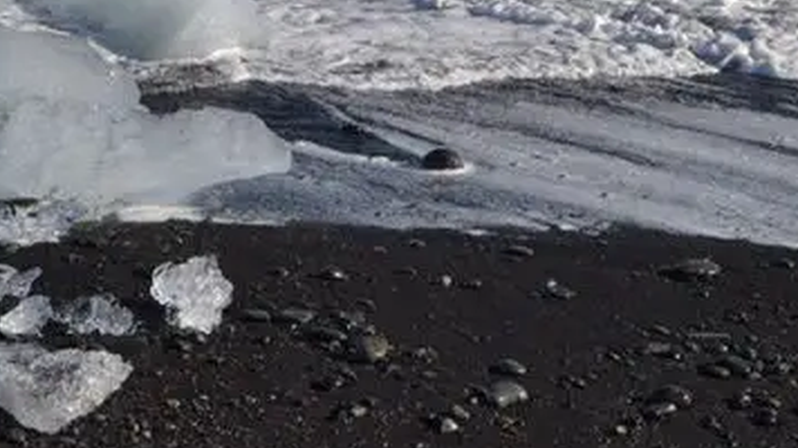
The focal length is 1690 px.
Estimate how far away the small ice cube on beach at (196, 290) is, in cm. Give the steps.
Endpoints: (149, 292), (233, 292)
Actual size ≈ 16.6 cm
Size in the image = 233 - 149 = 84 px
Distance from the camera = focal length * actual size / size in the image = 1690 * 16.6 / 84 = 334.0 cm
